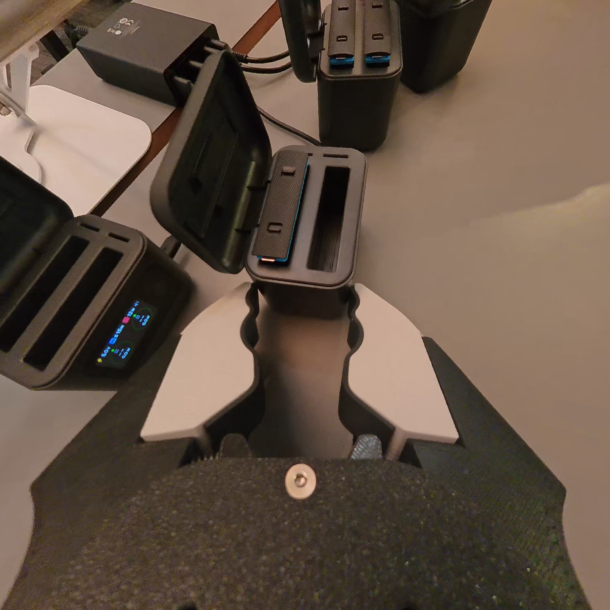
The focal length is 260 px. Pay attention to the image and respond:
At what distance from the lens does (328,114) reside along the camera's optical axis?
164 mm

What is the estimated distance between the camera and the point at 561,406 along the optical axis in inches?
4.94

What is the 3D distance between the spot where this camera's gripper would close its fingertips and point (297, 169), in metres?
0.059

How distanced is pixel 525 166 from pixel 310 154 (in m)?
0.156

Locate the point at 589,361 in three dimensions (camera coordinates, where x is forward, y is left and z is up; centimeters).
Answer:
(13.1, -14.6, -2.9)

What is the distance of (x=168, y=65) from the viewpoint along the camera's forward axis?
0.198 m

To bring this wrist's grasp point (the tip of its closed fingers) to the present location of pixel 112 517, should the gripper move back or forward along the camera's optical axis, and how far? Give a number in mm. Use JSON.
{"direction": "back", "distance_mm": 98}

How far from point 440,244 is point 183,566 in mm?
177

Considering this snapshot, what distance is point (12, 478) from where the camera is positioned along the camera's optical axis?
0.133m

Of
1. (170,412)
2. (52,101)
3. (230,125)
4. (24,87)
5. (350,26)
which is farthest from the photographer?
(52,101)

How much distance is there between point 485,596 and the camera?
37 mm

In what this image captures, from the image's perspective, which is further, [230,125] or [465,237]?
[465,237]

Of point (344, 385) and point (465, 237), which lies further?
point (465, 237)

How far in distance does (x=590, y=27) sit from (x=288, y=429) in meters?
0.392

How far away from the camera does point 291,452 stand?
12.8 centimetres

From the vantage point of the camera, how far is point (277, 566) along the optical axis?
0.039 meters

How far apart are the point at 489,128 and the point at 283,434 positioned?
24.9 centimetres

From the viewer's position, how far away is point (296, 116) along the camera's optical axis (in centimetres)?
20.6

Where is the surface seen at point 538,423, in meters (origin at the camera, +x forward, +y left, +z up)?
(0.124, -0.113, -0.057)

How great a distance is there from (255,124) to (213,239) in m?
0.063

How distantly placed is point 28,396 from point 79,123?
8.69 inches

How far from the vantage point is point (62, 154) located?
20.6 centimetres

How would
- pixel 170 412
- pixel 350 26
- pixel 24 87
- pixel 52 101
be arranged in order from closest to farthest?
pixel 170 412 → pixel 350 26 → pixel 24 87 → pixel 52 101

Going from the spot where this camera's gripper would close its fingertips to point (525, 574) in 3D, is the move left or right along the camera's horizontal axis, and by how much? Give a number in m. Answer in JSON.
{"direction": "right", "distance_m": 0.035}

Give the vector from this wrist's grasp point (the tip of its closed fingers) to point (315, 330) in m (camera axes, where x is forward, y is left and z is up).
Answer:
(0.004, -0.007, -0.024)

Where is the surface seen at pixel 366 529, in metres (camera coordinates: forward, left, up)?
(0.043, -0.010, -0.038)

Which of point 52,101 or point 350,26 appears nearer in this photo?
point 350,26
